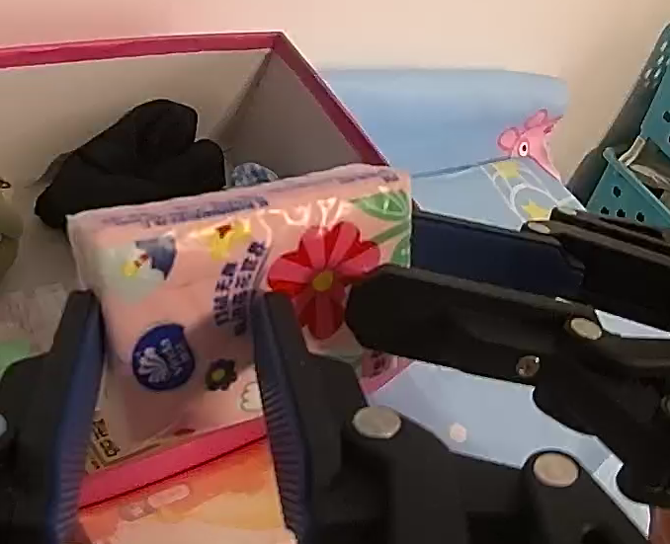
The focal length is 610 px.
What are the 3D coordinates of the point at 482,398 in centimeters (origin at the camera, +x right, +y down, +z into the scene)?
(8.9, 7.5, 34.7)

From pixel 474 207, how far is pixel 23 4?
35.0 cm

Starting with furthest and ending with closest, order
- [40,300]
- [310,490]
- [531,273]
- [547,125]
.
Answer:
[547,125] > [40,300] > [531,273] > [310,490]

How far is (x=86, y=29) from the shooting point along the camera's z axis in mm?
271

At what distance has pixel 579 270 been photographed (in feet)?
0.499

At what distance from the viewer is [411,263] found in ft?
0.503

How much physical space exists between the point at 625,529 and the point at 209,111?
29.8 centimetres

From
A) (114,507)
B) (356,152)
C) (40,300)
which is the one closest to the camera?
(114,507)

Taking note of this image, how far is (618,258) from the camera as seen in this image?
0.155 metres

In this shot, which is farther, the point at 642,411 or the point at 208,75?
the point at 208,75

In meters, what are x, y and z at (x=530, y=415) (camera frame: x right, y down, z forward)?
(0.122, 0.089, 0.355)

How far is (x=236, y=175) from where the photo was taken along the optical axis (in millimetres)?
293

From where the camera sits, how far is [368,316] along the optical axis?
127mm

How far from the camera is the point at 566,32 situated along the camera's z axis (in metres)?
0.551

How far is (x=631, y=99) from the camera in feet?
2.615

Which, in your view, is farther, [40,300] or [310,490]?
[40,300]

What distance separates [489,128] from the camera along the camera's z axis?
53.0cm

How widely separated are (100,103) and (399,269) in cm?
20.0

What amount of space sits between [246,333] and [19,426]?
0.171ft

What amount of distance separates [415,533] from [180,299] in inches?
2.45

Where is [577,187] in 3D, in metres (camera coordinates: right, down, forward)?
(0.385, -0.114, 0.897)

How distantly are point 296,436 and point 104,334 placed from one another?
0.044m

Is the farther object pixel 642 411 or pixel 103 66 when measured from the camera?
pixel 103 66
